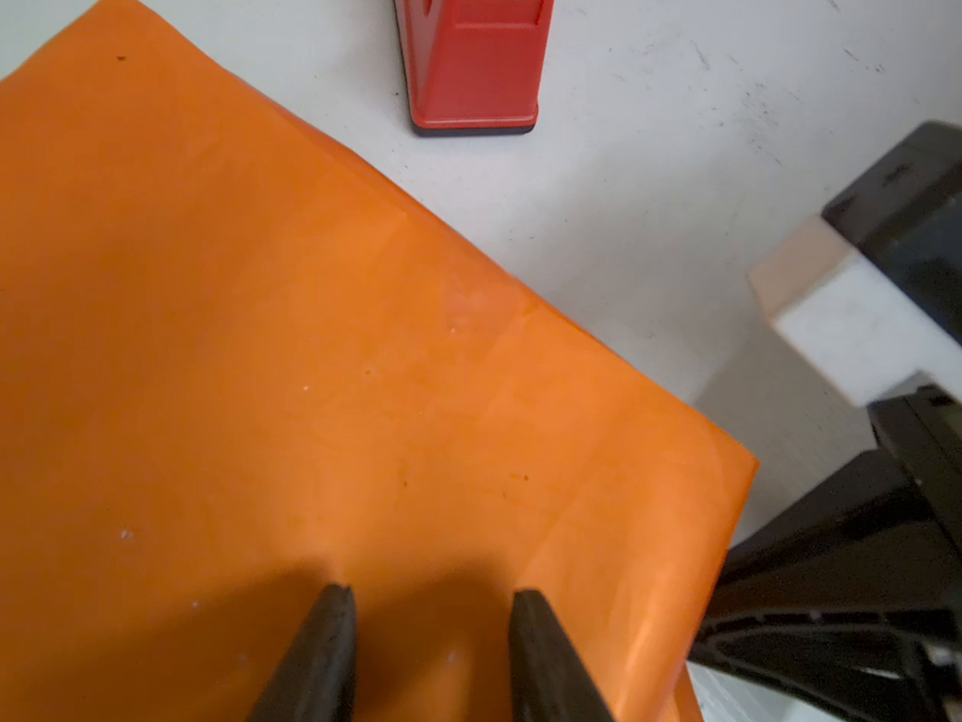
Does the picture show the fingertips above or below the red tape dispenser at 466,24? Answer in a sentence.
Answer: In the picture, the fingertips are below the red tape dispenser at 466,24.
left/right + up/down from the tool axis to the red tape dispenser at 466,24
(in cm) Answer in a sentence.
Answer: Correction is 1.4 centimetres to the right and 9.8 centimetres up.
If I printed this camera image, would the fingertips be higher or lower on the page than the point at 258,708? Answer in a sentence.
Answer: The fingertips are higher in the camera image.
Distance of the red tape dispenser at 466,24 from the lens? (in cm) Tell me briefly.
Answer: Around 19.8 centimetres.
